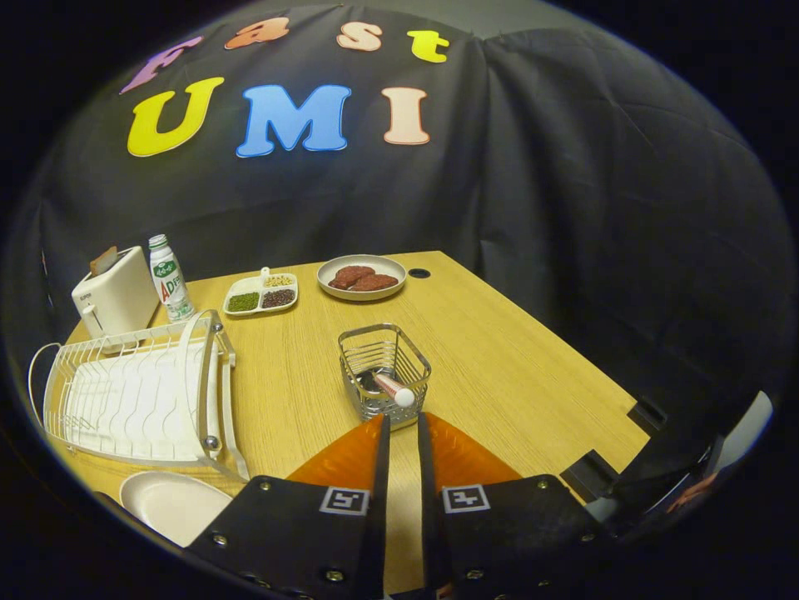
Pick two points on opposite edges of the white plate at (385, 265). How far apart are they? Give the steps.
Physical size ~ 19.2 cm
Edges: (317, 277), (405, 277)
Size in pixels = 405 - 317 = 88 px
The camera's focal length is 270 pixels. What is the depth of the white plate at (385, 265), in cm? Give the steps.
Depth = focal length * physical size / size in pixels = 270 * 19.2 / 88 = 58.9 cm
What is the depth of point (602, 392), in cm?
29.5
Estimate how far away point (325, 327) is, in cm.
43.0
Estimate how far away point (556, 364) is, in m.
0.354
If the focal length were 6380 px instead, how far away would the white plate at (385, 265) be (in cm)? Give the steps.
Depth = focal length * physical size / size in pixels = 6380 * 19.2 / 88 = 1392.0 cm
